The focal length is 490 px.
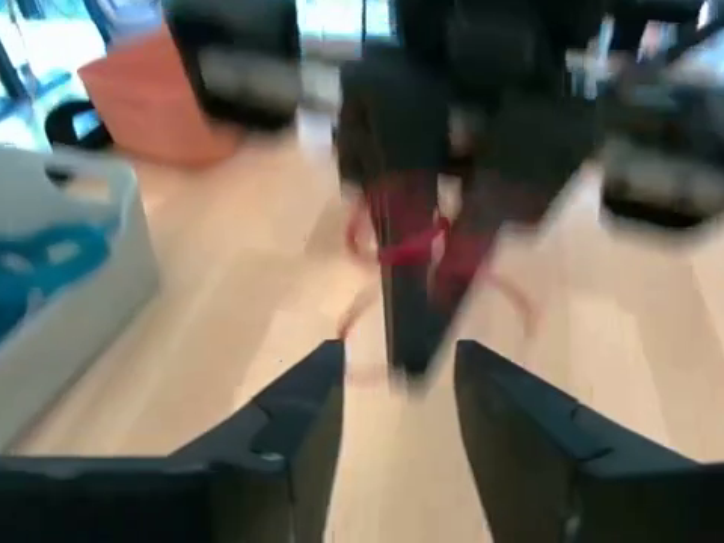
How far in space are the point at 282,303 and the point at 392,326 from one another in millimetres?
217

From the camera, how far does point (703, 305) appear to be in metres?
0.32

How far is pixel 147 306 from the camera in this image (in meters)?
0.32

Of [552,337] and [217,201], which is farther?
[217,201]

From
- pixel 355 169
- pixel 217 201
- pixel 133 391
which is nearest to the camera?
pixel 355 169

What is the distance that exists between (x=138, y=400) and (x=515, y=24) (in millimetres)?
257

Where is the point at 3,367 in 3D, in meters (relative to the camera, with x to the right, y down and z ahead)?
(-0.174, 0.047, 0.234)

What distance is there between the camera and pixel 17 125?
2.37 m

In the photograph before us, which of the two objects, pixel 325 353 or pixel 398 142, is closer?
pixel 325 353

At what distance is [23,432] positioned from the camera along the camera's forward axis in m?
0.26

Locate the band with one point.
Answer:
(403, 248)

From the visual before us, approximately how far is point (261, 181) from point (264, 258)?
105 millimetres

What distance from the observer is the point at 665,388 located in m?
0.28

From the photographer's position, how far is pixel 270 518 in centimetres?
4.9

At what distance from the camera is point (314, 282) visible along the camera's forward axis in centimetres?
34.0

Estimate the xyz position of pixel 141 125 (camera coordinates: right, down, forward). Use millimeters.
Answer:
(-195, -128, 427)

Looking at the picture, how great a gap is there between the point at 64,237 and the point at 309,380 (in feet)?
0.89

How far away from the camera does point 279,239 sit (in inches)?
14.79
